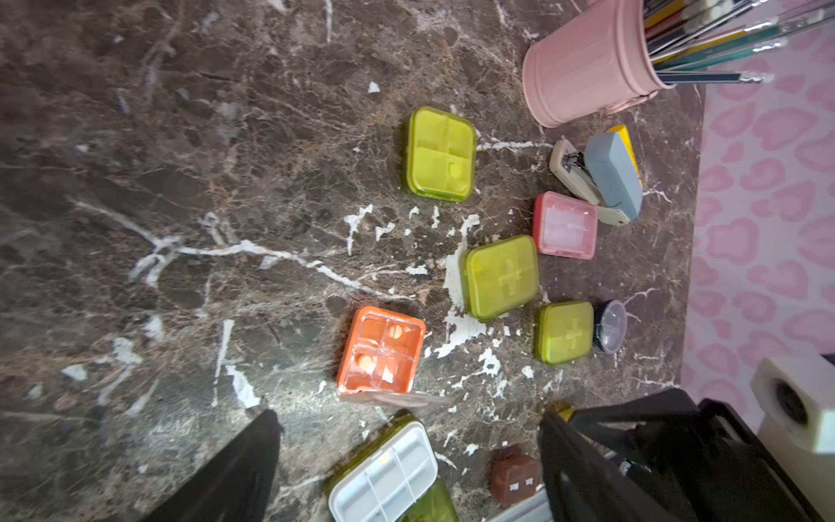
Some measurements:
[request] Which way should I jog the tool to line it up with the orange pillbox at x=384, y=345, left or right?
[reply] left
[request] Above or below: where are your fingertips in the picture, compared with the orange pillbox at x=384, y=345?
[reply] below
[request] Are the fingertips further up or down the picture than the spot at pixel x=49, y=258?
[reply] down
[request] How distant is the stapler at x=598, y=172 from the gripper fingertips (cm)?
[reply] about 35.6 cm
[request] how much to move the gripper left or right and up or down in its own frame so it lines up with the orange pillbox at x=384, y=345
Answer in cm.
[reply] left: 2.0 cm, down: 8.4 cm
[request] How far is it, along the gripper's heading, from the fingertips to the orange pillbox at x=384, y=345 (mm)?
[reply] about 128 mm
